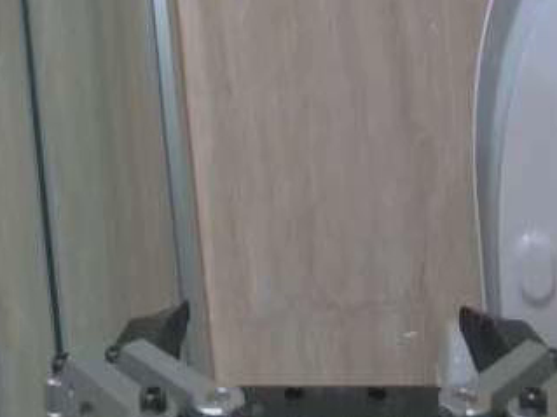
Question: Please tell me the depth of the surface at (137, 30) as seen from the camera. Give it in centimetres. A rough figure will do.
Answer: ~80cm

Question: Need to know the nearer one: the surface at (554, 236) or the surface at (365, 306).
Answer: the surface at (554, 236)

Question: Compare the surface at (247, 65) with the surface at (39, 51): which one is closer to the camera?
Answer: the surface at (39, 51)

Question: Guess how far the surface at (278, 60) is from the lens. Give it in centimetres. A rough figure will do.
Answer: ~88cm

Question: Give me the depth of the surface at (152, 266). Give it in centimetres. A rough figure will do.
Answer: ~80cm

